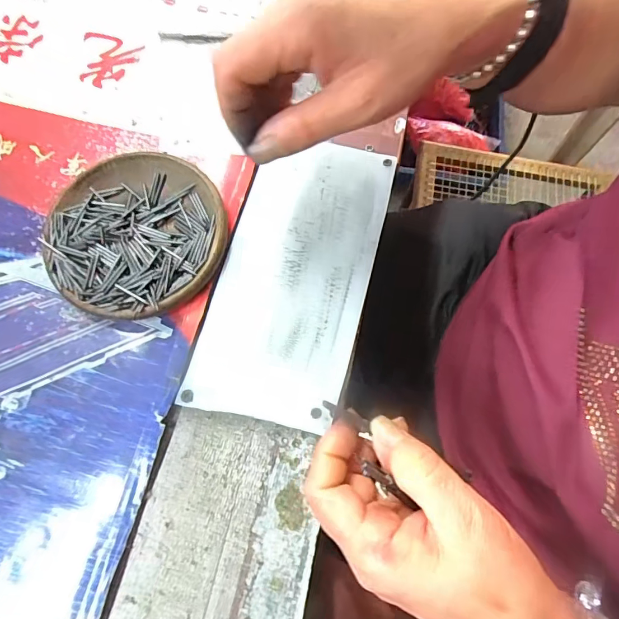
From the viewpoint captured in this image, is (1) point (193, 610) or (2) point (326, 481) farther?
(1) point (193, 610)

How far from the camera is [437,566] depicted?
0.570 feet

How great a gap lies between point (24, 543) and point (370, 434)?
0.197 metres

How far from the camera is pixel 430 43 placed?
0.188 meters

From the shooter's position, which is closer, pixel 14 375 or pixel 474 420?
pixel 14 375

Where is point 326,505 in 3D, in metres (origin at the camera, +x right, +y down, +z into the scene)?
(0.008, 0.089, 0.193)

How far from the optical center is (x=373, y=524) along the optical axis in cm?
18.5

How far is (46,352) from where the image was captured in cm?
26.3

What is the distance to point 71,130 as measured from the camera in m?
0.312

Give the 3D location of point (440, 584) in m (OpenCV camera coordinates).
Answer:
(0.052, 0.110, 0.170)

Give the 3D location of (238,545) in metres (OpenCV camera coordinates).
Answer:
(-0.039, 0.130, 0.234)

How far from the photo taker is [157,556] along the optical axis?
9.14 inches

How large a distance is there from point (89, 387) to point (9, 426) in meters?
0.049

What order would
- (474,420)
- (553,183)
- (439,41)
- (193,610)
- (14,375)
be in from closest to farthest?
(439,41), (193,610), (14,375), (474,420), (553,183)

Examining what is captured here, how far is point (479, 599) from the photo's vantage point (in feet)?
0.554

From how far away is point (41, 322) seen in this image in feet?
0.880

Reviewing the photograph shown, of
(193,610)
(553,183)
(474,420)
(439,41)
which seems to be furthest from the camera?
(553,183)

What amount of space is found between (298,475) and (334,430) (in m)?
0.055

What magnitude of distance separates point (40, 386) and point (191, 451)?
101 mm

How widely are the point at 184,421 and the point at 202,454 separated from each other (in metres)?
0.022

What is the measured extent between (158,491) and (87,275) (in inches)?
5.28

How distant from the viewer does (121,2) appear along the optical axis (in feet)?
1.155

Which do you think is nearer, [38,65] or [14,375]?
[14,375]
